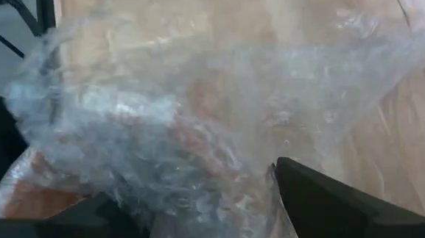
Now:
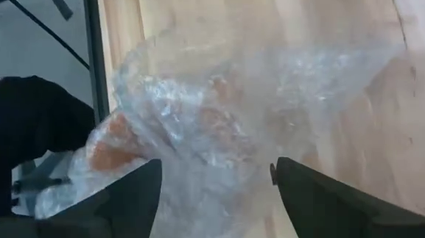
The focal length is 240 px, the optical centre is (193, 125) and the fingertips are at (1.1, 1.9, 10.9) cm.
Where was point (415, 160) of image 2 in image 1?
out of view
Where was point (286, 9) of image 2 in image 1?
[273, 9]
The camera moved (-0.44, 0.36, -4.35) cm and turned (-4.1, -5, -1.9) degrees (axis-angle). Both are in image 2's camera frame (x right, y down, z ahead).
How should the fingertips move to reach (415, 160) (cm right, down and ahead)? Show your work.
Same point in image 1: out of view, so can't triangulate
Depth ≈ 16.3 cm
Right of the camera ≈ 15.3 cm
Down from the camera ≈ 2.4 cm
From the fingertips = (right, down, depth) - fingertips = (15.3, 2.4, 16.3) - (1.1, 1.9, 10.9) = (14.2, 0.5, 5.4) cm
Would closing now pinch that exact spot? no
